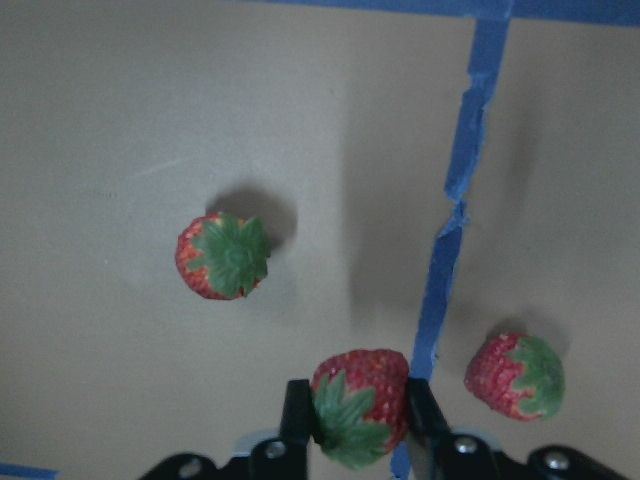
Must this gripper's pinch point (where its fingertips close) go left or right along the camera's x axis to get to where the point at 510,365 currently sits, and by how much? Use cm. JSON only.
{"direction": "right", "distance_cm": 5.5}

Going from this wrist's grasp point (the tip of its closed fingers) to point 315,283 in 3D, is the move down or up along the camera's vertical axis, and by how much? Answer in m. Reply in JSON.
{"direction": "up", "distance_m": 0.041}

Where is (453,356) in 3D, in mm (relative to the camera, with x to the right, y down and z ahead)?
(54, 47, 191)

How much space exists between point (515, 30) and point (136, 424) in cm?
22.6

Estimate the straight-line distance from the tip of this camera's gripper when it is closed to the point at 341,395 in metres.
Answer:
0.030

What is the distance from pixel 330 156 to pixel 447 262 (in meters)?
0.059

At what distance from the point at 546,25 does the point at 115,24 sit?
13.2cm

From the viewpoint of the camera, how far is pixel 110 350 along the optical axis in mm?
203

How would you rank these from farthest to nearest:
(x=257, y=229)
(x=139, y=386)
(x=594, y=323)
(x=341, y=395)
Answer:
(x=139, y=386), (x=594, y=323), (x=257, y=229), (x=341, y=395)

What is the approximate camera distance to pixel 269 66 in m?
0.147

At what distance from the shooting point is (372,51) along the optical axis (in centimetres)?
14.3

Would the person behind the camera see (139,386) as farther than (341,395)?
Yes

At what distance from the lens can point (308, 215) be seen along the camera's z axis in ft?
0.554

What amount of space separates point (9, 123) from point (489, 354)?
19.2 centimetres

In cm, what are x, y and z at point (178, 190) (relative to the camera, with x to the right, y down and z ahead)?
(-5.2, -1.9, 16.8)

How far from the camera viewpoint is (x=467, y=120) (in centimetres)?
15.0

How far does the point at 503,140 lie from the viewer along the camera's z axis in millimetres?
152

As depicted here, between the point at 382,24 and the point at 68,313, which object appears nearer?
the point at 382,24

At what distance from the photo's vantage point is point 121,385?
21.2 cm

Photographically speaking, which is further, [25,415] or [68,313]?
[25,415]

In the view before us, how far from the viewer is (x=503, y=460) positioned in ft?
0.380

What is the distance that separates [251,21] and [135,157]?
62mm

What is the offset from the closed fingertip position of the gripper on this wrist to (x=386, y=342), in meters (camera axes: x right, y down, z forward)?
(0.014, -0.016, 0.030)

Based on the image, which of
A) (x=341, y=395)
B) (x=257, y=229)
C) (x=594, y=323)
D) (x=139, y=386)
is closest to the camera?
(x=341, y=395)

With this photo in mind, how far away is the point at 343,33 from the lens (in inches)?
5.59

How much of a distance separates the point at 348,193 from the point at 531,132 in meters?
0.063

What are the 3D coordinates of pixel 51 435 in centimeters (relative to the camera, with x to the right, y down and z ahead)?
(-13.5, 9.7, 23.0)
